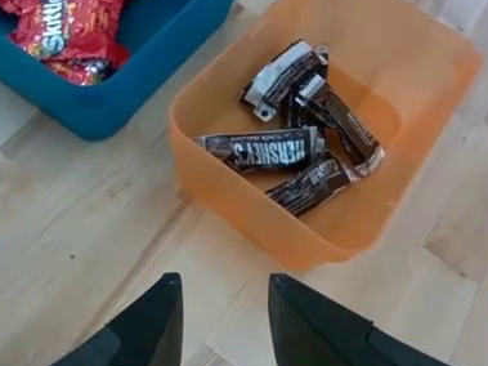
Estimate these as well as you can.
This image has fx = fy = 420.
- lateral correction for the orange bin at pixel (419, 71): Right
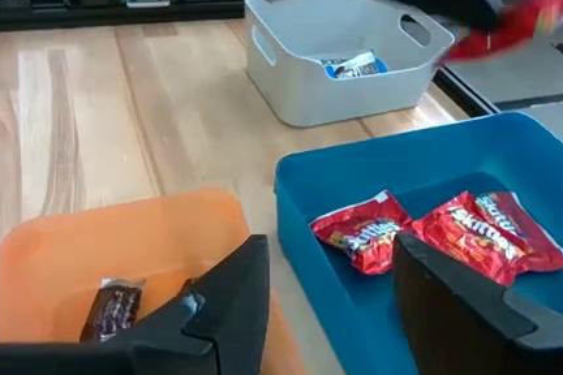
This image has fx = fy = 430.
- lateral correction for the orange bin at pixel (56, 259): Left
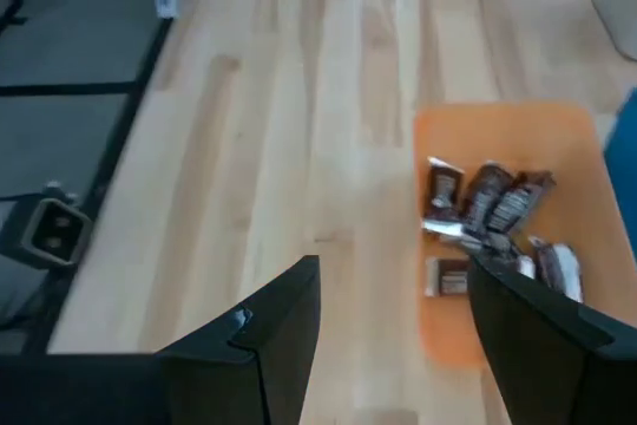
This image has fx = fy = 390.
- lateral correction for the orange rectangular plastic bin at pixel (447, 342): Right
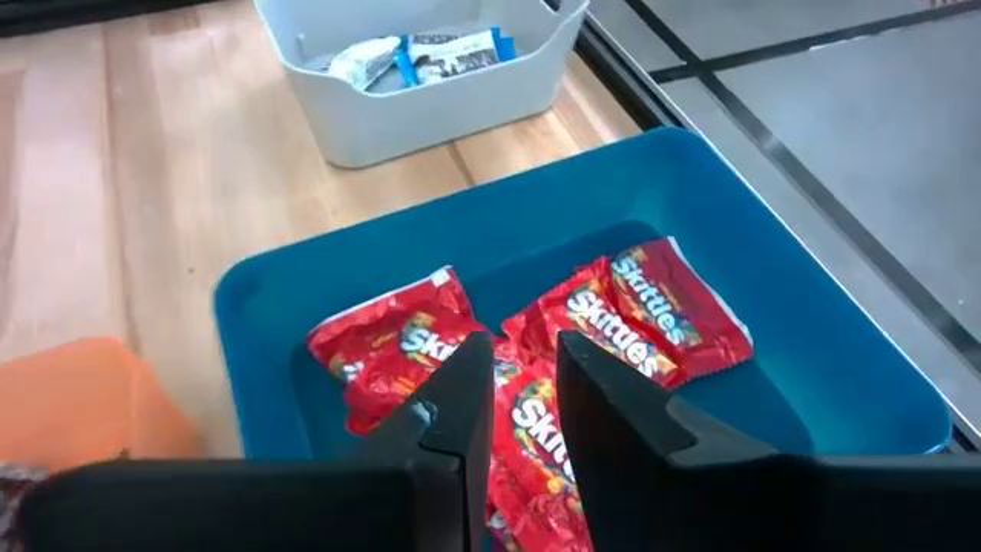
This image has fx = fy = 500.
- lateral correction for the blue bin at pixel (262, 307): Left
